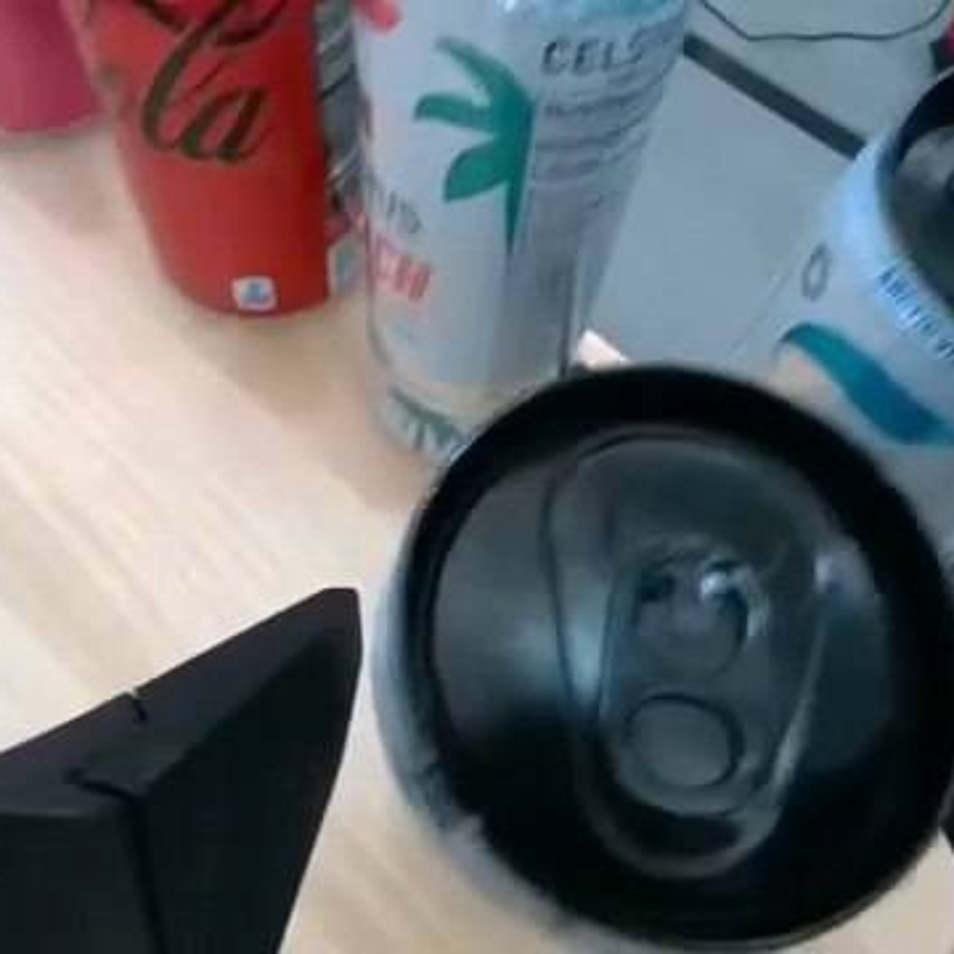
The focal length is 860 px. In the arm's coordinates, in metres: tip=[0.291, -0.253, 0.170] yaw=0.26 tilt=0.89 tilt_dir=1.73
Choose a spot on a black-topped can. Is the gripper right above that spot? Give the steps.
Black-topped can: at (674, 632)
Where the gripper would land: (627, 628)
Error right in the picture ≈ -0.002 m
Error up in the picture ≈ -0.011 m
Picture right, in the arm's axes = (cos(yaw), sin(yaw)) = (cos(0.26), sin(0.26)) = (0.966, 0.257)
Picture up, in the arm's axes = (-sin(yaw), cos(yaw)) = (-0.257, 0.966)
Move = error right × picture right + error up × picture up = -0.002 × (0.966, 0.257) + (-0.011) × (-0.257, 0.966) = (0.001, -0.011) m
Target = tip + move = (0.291, -0.253) + (0.001, -0.011) = (0.292, -0.264) m
Distance to move = √(0.001² + (-0.011)²) = 0.011 m
Lined up (within 0.02 m)? 0.011 < 0.02, so yes
